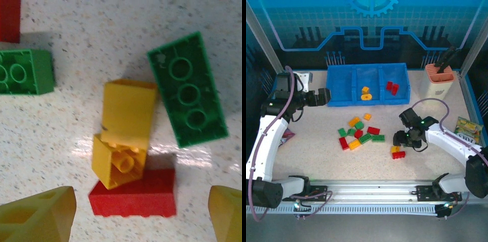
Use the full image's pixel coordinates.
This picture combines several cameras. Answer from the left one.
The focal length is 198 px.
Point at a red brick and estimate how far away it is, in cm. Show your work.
Pixel: (134, 198)
Endpoints: (89, 195), (173, 192)
Size in pixels = sqrt((173 - 89)**2 + (195 - 192)**2) = 84 px
Physical size ~ 6.2 cm
Distance from the camera = focal length * physical size / size in pixels = 198 * 6.2 / 84 = 14.6 cm
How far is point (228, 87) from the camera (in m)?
0.13
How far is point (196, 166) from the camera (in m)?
0.15
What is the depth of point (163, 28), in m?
0.13
